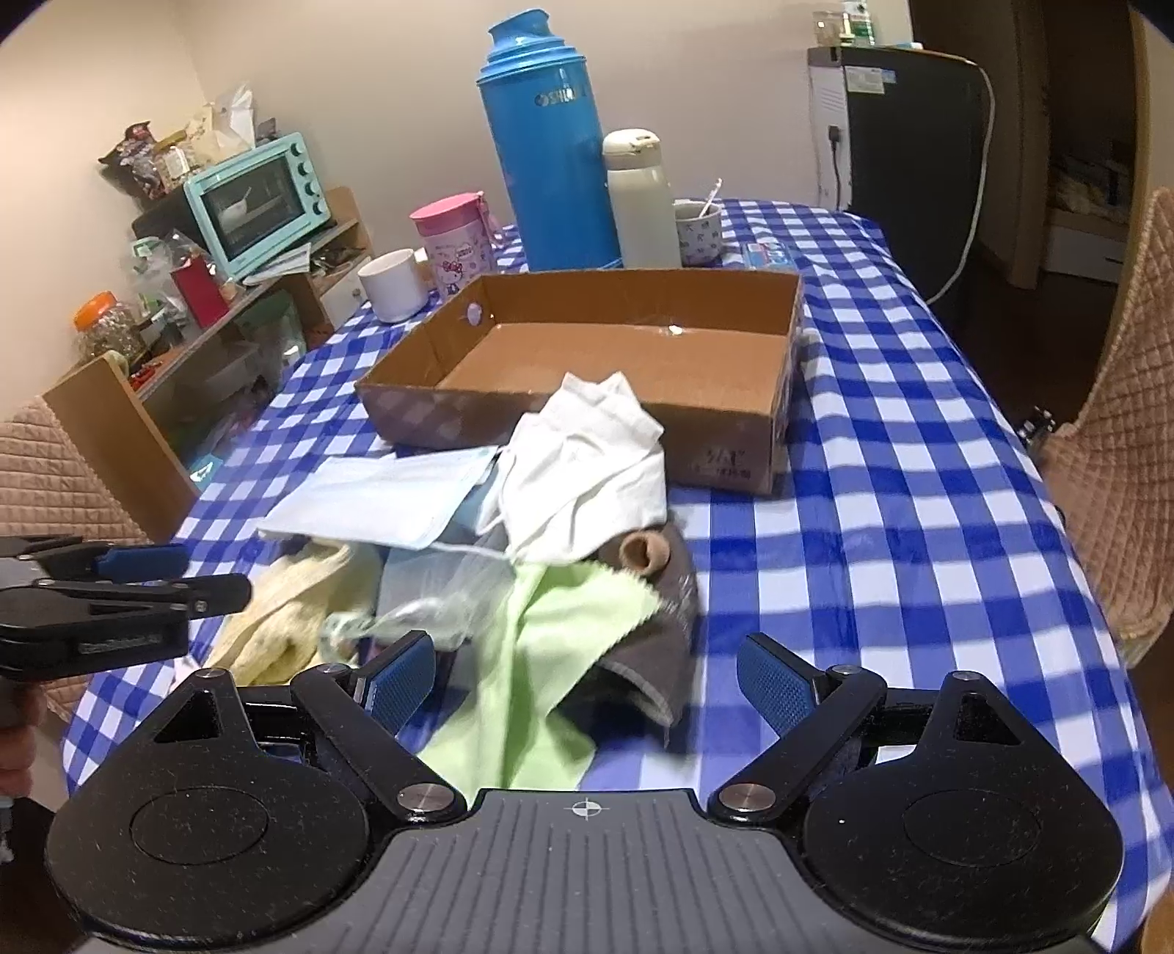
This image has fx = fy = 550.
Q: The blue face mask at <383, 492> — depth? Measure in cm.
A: 33.6
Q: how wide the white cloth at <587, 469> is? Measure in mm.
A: 103
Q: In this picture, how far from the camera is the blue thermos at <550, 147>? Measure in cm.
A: 50.4
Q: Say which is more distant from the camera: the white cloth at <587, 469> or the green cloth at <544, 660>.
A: white cloth
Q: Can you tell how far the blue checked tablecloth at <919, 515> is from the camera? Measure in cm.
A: 30.3
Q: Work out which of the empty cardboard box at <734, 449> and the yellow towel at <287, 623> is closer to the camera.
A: yellow towel
